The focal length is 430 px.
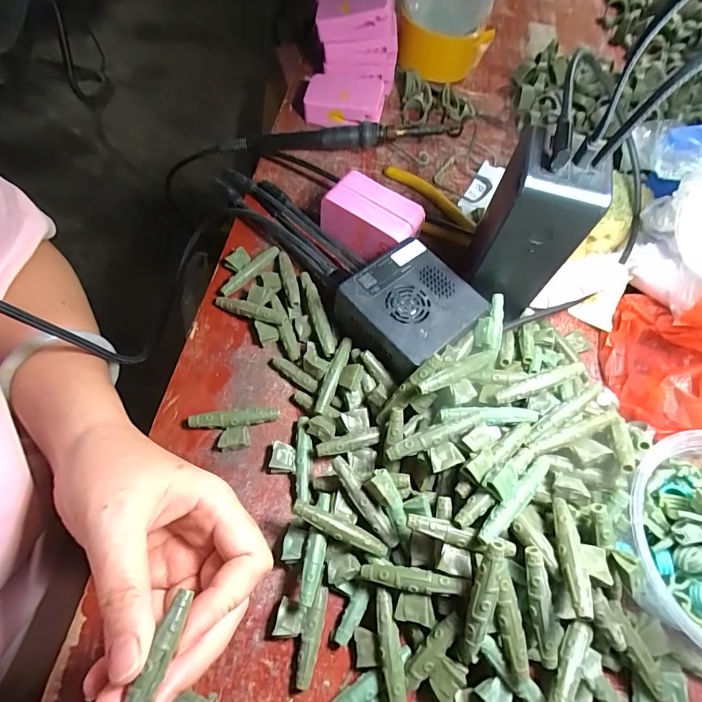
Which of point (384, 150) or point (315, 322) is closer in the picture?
point (315, 322)

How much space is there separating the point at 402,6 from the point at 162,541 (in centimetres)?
49.3

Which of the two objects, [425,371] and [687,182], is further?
[687,182]

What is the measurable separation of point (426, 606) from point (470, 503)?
56mm

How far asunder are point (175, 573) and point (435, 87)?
0.48 meters

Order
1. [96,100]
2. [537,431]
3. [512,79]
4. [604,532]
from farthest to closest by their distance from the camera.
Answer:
[96,100], [512,79], [537,431], [604,532]

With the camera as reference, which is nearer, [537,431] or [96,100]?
[537,431]

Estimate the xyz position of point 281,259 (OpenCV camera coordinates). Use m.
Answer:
(-0.054, -0.071, 0.333)

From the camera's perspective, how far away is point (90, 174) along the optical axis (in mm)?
1323

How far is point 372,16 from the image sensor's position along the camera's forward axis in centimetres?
37.6

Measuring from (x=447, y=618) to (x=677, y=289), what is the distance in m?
0.27

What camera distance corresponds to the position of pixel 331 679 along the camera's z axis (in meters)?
0.22

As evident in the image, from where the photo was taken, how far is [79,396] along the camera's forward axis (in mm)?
238

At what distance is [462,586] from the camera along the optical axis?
21.1cm

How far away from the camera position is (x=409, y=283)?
0.28 metres

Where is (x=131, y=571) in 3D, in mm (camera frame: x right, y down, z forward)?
(-92, 92, 179)

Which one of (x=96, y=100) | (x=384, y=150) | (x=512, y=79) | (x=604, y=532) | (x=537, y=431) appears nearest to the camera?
(x=604, y=532)

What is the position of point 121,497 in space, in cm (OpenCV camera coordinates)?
(-10.2, 6.5, 19.0)

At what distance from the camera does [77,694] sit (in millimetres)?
213

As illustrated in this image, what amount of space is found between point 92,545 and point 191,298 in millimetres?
846

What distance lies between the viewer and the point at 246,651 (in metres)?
0.23

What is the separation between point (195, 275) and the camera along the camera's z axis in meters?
0.97
